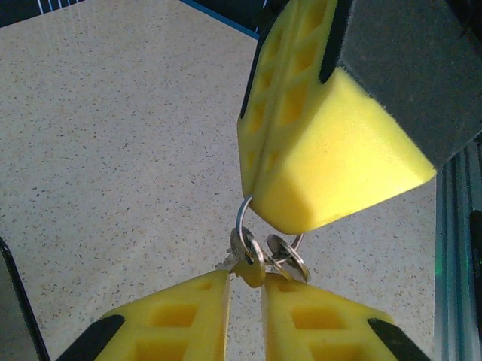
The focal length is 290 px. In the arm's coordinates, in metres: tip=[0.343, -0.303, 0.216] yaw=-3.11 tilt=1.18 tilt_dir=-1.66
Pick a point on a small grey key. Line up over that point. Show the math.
Small grey key: pixel (282, 250)
Where the gripper would land: (244, 287)
Gap right in the picture ≈ 0.004 m
Gap up in the picture ≈ 0.004 m
Picture right, in the arm's axes = (cos(yaw), sin(yaw)) = (cos(-3.11), sin(-3.11)) = (-1.000, -0.032)
Picture up, in the arm's axes = (-sin(yaw), cos(yaw)) = (0.032, -1.000)
Move = gap right * picture right + gap up * picture up = 0.004 * (-1.000, -0.032) + 0.004 * (0.032, -1.000) = (-0.004, -0.004) m
New position = tip + move = (0.343, -0.303) + (-0.004, -0.004) = (0.339, -0.307) m
Length of the move = sqrt((-0.004)^2 + (-0.004)^2) = 0.006 m
Lined up before the move (within 0.02 m)? 0.006 < 0.02, so yes
